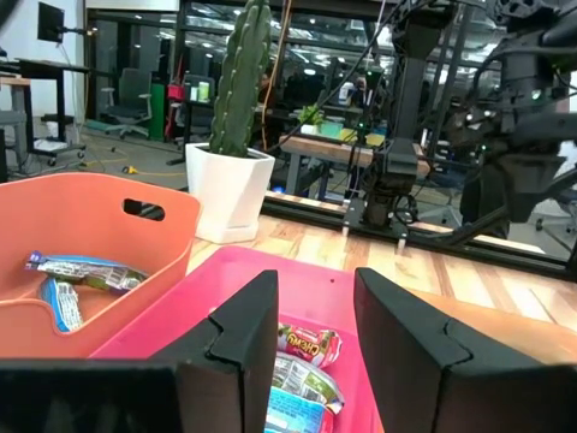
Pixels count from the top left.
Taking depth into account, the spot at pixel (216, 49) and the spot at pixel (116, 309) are 4.76 meters apart.
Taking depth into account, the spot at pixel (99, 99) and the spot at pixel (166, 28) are 1.25 meters apart.
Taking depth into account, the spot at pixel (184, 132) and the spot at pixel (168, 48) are 1.06 meters apart.
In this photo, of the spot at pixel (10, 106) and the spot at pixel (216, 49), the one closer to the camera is the spot at pixel (10, 106).
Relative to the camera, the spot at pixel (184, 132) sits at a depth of 4.66 meters.
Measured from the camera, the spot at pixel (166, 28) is 4.68 meters away.
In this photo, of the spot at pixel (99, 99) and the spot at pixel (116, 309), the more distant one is the spot at pixel (99, 99).
